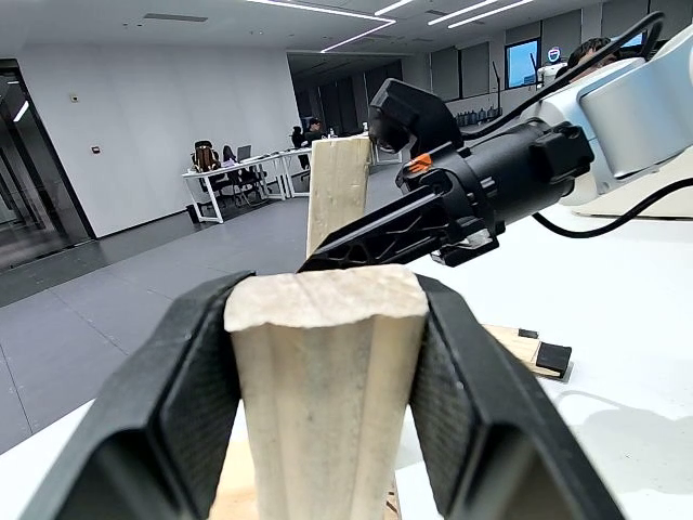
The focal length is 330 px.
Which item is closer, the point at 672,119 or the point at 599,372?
the point at 672,119

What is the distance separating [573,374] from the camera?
0.300m

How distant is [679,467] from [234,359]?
306 mm

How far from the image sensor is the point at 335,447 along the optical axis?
0.249 feet

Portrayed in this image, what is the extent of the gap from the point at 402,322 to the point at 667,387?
1.121 ft

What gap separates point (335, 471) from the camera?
0.079 meters

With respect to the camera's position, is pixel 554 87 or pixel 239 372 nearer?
pixel 239 372

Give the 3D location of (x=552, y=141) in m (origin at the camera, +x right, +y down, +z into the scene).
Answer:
(0.104, -0.065, 0.163)

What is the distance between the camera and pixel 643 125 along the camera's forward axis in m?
0.166

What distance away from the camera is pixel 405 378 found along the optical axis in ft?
0.227

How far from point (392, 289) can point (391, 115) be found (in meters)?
0.147

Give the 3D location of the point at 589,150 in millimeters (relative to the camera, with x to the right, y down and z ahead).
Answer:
(126, -63, 167)

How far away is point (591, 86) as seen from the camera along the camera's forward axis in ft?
0.557

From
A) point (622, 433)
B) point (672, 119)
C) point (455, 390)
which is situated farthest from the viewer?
point (622, 433)

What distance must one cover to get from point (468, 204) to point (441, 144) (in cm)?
4.6

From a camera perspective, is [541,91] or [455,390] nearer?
[455,390]

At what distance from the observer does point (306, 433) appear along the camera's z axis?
7.4 cm

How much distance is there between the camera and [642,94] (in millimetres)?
163

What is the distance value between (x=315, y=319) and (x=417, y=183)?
13.2 centimetres

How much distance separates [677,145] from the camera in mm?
167

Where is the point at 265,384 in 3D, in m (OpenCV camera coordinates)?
(-0.016, 0.023, 0.068)

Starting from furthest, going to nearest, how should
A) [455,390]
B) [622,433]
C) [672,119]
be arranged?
1. [622,433]
2. [672,119]
3. [455,390]

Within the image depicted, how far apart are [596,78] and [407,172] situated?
107 millimetres
